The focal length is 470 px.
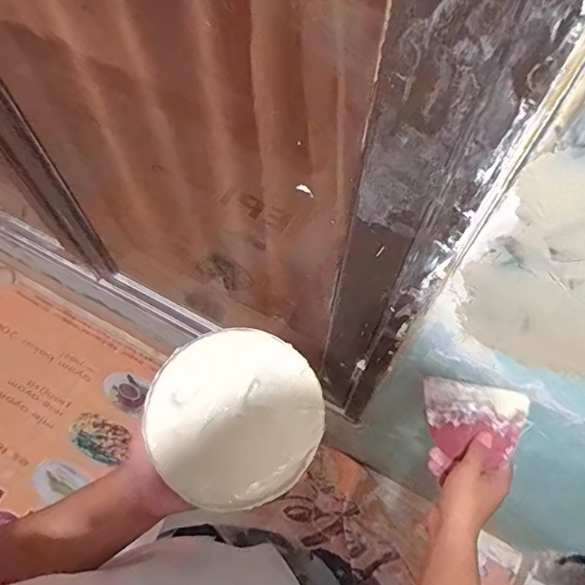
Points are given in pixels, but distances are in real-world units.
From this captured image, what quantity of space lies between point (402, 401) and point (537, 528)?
439mm

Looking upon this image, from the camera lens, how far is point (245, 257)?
1467 millimetres

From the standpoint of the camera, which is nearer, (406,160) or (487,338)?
(406,160)

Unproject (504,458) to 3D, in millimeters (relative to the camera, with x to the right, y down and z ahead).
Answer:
(256, 201, 566)

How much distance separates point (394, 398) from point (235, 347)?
3.383 ft

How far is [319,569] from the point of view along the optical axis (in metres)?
1.259

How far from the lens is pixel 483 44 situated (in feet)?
0.969

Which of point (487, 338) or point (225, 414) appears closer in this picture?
point (225, 414)

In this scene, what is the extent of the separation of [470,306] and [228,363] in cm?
26.6

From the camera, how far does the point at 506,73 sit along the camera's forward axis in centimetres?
29.7

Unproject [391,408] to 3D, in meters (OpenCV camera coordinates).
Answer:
(0.285, 0.334, 1.351)

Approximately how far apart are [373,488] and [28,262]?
1282mm

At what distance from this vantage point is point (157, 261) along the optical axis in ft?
4.749

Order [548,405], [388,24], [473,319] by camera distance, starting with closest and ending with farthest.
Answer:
[388,24] → [473,319] → [548,405]

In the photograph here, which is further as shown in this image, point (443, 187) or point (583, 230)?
point (443, 187)

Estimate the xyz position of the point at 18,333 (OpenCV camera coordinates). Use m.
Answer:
(-0.890, 0.132, 1.522)

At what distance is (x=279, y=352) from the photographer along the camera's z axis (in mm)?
425

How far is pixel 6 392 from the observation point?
1440 mm

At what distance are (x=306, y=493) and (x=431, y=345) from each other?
904 mm

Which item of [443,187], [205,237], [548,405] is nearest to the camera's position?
[443,187]

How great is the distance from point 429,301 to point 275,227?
0.935 metres

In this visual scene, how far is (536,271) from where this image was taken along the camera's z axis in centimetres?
41.2

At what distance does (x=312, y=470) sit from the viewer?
136.4cm
